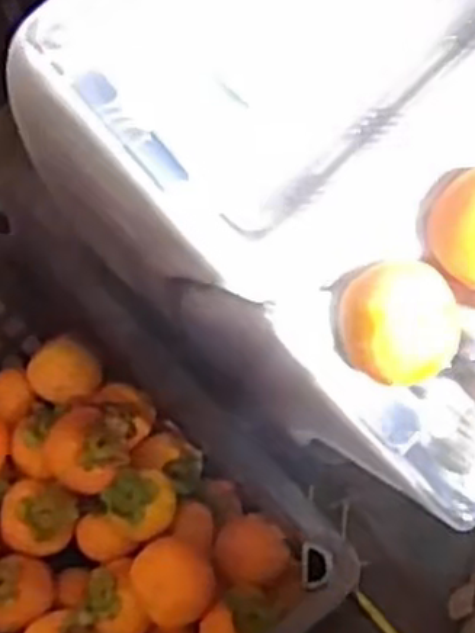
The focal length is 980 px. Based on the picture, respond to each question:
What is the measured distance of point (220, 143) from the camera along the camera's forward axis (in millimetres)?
427

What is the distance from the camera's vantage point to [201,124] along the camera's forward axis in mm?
419

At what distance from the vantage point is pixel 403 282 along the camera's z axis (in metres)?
0.412

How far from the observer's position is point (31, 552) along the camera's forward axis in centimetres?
78.1

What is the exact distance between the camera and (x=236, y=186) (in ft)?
1.428

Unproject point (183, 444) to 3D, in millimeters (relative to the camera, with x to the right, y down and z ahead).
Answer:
(-42, 103, 794)

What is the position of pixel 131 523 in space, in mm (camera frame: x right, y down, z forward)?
(-77, 153, 736)

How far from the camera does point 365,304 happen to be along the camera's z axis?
40.2 centimetres

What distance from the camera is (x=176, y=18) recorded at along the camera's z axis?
1.303 feet

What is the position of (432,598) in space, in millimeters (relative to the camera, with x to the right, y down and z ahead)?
(168, 243, 836)

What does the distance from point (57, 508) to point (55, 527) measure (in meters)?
0.015

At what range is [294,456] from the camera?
33.79 inches

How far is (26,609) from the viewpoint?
76.9 centimetres
